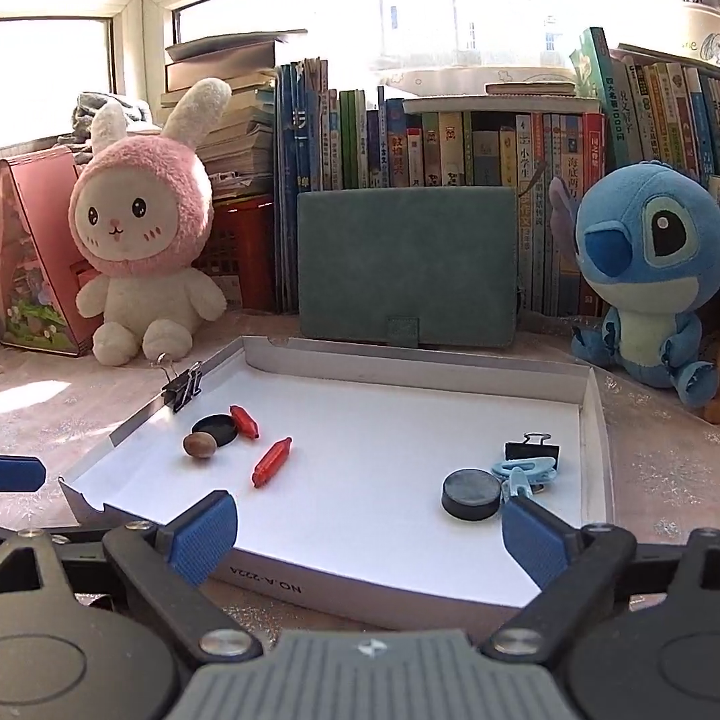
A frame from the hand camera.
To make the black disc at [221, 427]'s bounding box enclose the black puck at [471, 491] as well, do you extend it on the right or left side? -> right
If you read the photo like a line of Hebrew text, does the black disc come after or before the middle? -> after
